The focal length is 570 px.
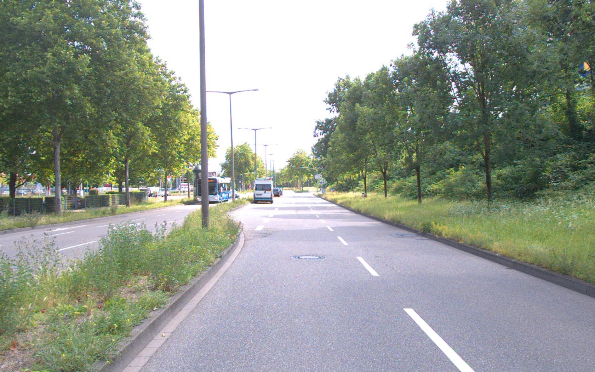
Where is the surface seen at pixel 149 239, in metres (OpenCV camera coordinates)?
(-2.56, 0.89, 9.96)

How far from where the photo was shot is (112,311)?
576cm

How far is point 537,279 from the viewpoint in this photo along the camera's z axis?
10.2 m

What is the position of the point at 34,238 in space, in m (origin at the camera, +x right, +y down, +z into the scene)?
(-9.95, 1.90, 21.83)

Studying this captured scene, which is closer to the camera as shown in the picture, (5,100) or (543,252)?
(543,252)

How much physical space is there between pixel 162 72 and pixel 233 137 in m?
8.63

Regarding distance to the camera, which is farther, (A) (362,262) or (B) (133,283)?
(A) (362,262)

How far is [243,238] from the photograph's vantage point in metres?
18.5

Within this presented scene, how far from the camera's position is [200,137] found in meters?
64.5

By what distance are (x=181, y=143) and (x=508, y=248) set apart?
45.4m

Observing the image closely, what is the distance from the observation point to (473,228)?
56.7 ft

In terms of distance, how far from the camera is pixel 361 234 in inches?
809

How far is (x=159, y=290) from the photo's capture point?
7326 mm

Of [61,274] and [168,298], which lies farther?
[168,298]

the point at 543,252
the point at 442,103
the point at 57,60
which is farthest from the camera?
the point at 57,60

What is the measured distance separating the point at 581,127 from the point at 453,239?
66.3ft

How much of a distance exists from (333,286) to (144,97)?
108ft

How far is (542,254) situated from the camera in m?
11.0

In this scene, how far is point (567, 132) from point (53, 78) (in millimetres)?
29221

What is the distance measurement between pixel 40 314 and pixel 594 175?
24.9 m

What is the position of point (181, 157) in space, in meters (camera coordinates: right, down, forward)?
(-12.96, -3.06, 64.01)

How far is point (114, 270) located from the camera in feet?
26.9

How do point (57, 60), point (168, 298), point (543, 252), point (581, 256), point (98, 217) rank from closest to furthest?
point (168, 298) < point (581, 256) < point (543, 252) < point (57, 60) < point (98, 217)
